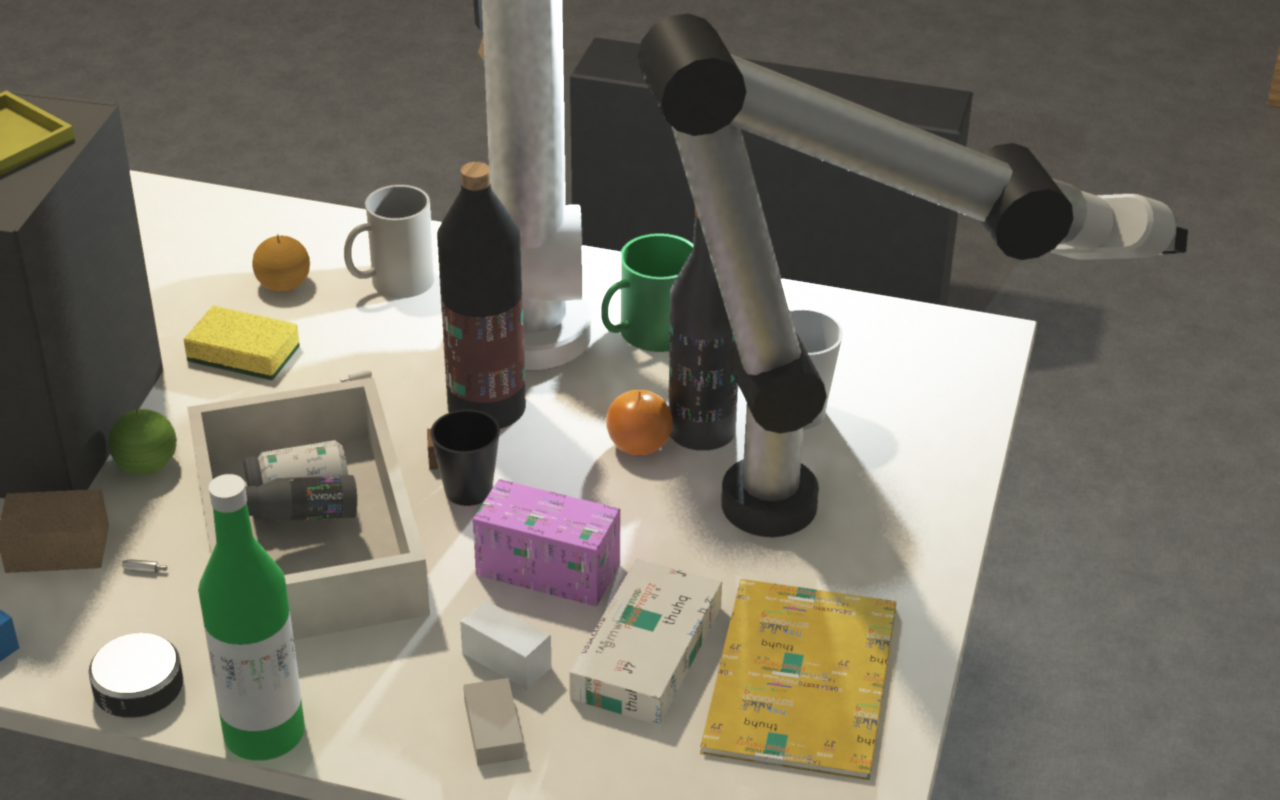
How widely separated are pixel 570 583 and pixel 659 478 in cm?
21.1

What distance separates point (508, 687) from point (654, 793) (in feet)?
0.582

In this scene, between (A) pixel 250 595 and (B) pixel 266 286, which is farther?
(B) pixel 266 286

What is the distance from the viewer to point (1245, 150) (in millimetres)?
4328

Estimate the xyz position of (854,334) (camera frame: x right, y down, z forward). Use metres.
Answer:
(0.252, -0.077, 2.431)

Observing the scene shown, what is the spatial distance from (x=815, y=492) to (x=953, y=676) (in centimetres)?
26.3

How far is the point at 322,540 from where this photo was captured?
2137 millimetres

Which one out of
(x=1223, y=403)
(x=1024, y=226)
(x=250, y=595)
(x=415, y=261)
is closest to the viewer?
(x=250, y=595)

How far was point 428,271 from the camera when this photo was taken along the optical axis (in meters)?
2.481

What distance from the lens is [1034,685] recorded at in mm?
3112

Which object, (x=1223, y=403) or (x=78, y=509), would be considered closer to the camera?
(x=78, y=509)

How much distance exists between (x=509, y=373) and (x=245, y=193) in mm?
600

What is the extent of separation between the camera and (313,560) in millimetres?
2113

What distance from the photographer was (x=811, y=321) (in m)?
2.281

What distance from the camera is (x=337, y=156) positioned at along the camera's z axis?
14.046 ft

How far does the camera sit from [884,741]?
1929 mm

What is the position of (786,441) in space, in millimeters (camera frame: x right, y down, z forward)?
(149, 42, 2096)
